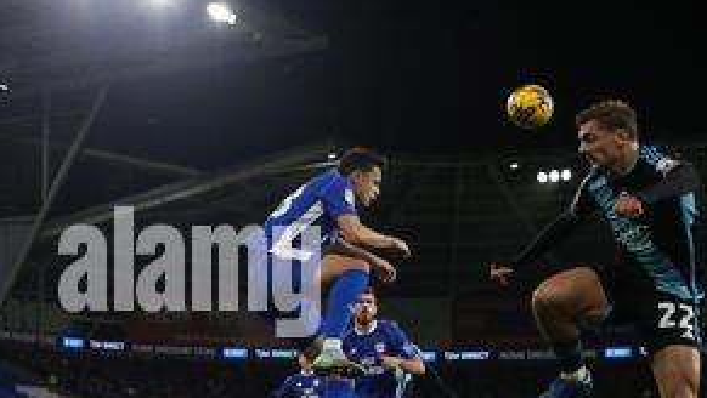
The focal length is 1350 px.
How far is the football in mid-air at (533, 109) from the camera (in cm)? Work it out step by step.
Endpoints: (506, 107), (554, 107)
Actual size ≈ 30.2 cm
Size in the image = 554 - 506 = 48 px
Distance from the camera = focal length × actual size / size in the image = 1350 × 30.2 / 48 = 849.4 cm
